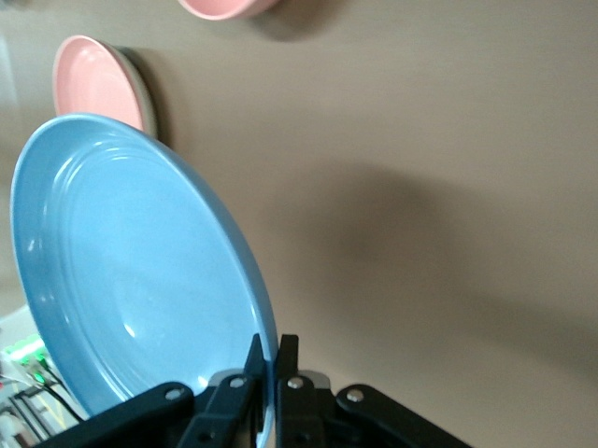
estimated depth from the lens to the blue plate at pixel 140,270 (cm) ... 18.7
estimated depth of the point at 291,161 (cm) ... 33.1
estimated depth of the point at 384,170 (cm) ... 28.2
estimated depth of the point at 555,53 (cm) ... 20.3
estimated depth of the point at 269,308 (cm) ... 13.6
